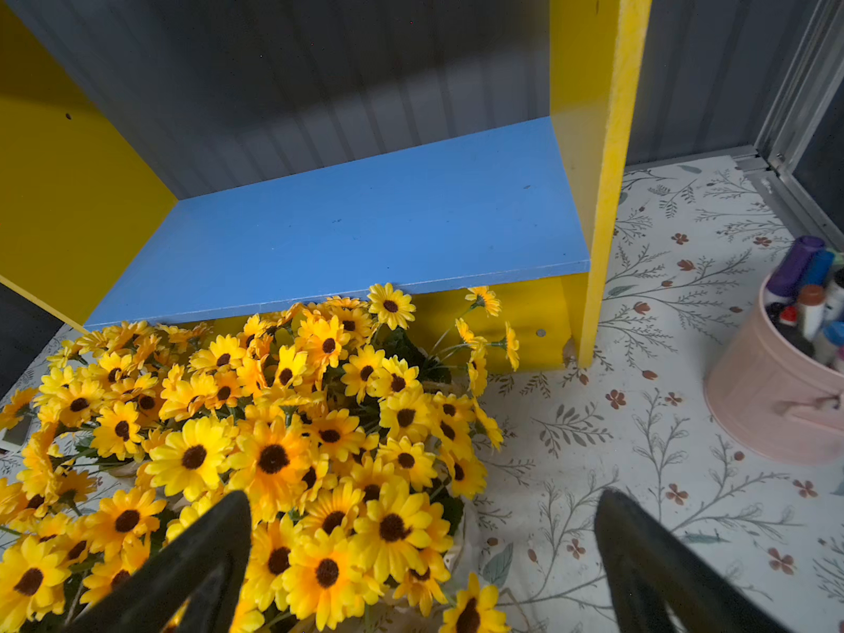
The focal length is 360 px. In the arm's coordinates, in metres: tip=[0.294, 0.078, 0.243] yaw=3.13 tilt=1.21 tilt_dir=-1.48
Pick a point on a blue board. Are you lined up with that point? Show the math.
Blue board: at (450, 214)
Going straight down, the gripper lands at: (509, 604)
Gap right in the image ≈ -0.004 m
Gap up in the image ≈ 0.249 m
Image right, in the arm's axes = (cos(yaw), sin(yaw)) = (cos(3.13), sin(3.13)) = (-1.000, 0.012)
Image up, in the arm's axes = (-sin(yaw), cos(yaw)) = (-0.012, -1.000)
Move = gap right × image right + gap up × image up = -0.004 × (-1.000, 0.012) + 0.249 × (-0.012, -1.000) = (0.001, -0.249) m
Goal = tip + move = (0.294, 0.078) + (0.001, -0.249) = (0.295, -0.171) m
Distance to move = √(0.001² + (-0.249)²) = 0.249 m
Lined up (within 0.02 m)? 0.249 ≥ 0.02, so no
